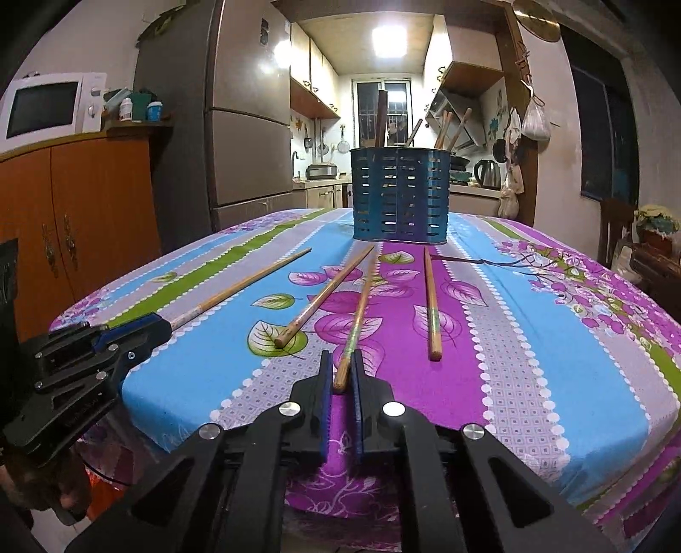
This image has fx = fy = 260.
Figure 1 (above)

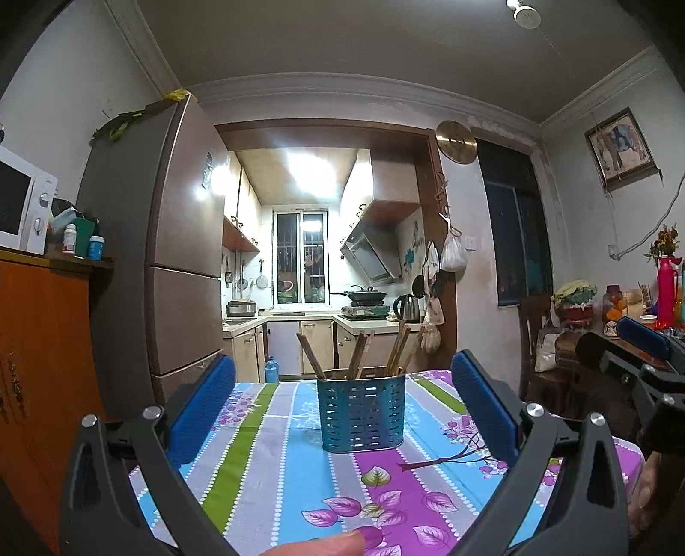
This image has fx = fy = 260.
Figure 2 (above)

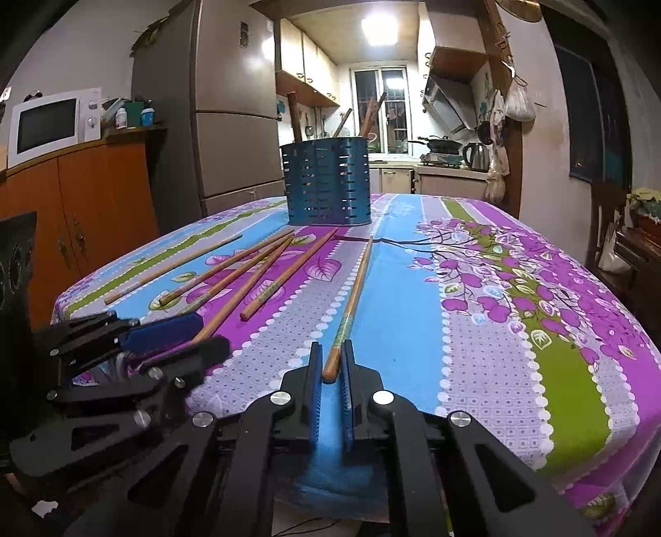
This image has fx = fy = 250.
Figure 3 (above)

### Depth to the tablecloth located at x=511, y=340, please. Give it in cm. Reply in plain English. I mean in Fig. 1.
Somewhere near 14.4 cm.

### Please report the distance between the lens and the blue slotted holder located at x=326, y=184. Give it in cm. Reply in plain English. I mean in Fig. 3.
Its depth is about 37.6 cm.

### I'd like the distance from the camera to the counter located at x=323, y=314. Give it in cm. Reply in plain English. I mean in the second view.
Estimated at 316.3 cm.

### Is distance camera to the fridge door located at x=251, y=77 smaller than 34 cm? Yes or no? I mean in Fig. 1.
no

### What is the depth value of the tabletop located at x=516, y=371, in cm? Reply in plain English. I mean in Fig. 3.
Maybe 10.4 cm.

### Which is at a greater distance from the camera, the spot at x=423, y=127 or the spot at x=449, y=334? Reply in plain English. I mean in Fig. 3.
It's the spot at x=423, y=127.

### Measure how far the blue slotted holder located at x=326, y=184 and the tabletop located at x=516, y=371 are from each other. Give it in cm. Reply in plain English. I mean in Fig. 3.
Best guess: 35.4 cm.

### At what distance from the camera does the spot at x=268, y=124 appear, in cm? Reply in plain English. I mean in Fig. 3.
That's 108.6 cm.

